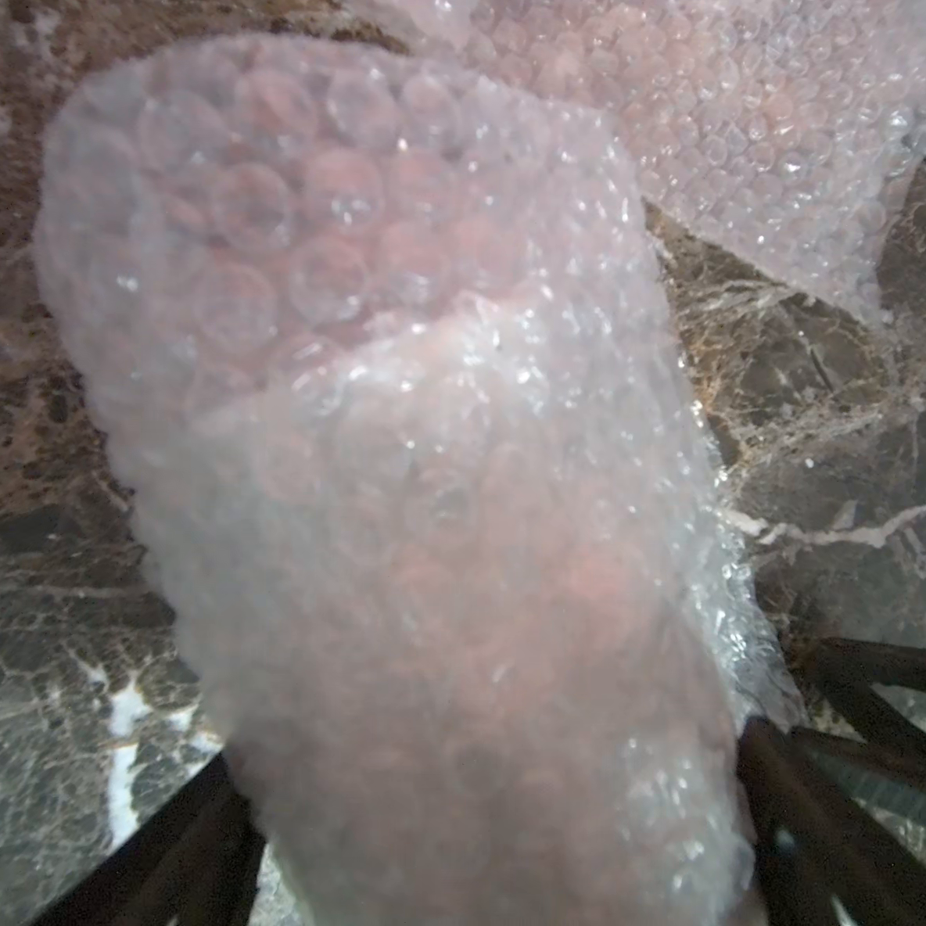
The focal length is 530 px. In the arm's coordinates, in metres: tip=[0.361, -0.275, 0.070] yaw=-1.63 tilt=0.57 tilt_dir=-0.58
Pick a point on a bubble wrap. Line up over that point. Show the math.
Bubble wrap: pixel (779, 98)
Where the gripper would land: (445, 647)
Gap right in the picture ≈ 0.107 m
Gap up in the picture ≈ 0.157 m
Picture right, in the arm's axes = (cos(yaw), sin(yaw)) = (cos(-1.63), sin(-1.63)) = (-0.059, -0.998)
Picture up, in the arm's axes = (-sin(yaw), cos(yaw)) = (0.998, -0.059)
Move = gap right · picture right + gap up · picture up = 0.107 · (-0.059, -0.998) + 0.157 · (0.998, -0.059) = (0.150, -0.116) m
New position = tip + move = (0.361, -0.275) + (0.150, -0.116) = (0.511, -0.391) m
Distance to move = √(0.150² + (-0.116)²) = 0.190 m
Lined up before the move (within 0.02 m)? 0.190 ≥ 0.02, so no
